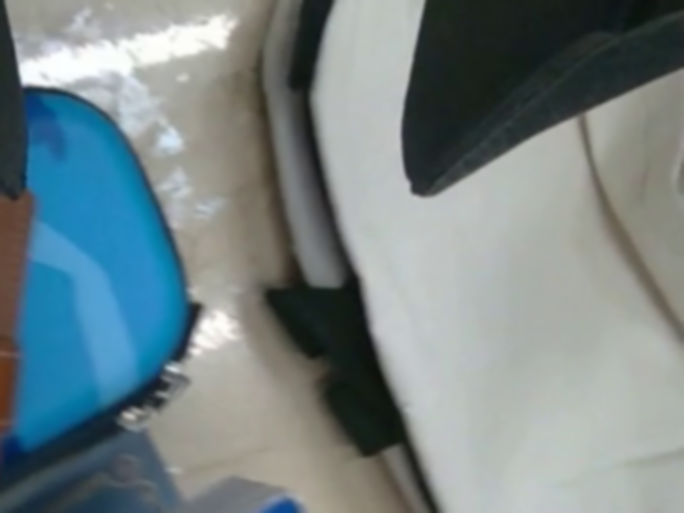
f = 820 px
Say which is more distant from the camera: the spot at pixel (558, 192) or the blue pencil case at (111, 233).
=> spot at pixel (558, 192)
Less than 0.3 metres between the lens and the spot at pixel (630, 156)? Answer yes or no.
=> no
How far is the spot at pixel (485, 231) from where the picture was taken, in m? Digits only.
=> 0.327
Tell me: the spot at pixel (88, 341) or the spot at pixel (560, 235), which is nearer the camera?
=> spot at pixel (88, 341)
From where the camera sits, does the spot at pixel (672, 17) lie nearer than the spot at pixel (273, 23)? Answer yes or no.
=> yes
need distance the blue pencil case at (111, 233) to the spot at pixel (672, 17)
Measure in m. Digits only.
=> 0.170
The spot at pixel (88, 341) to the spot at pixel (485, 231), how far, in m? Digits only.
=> 0.172
